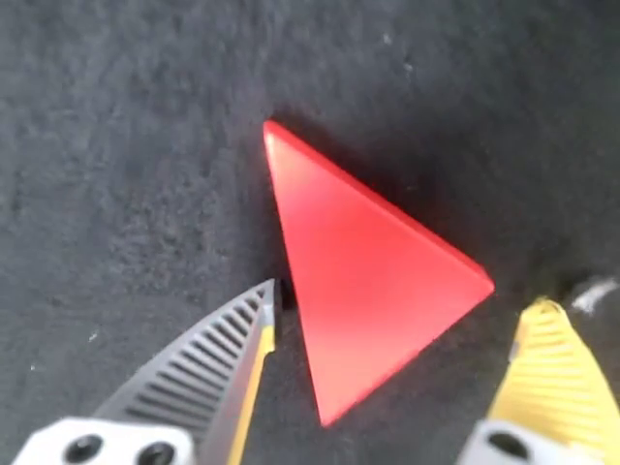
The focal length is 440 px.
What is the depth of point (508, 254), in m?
0.104
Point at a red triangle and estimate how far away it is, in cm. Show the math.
Pixel: (359, 262)
Edges: (292, 274), (447, 242)
Size in the image = √((447 − 292)² + (274 − 242)²) = 158 px
True size ≈ 3.6 cm
Distance = focal length × true size / size in the image = 440 × 3.6 / 158 = 10.0 cm
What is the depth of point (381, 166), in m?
0.090
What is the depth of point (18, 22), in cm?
7.2
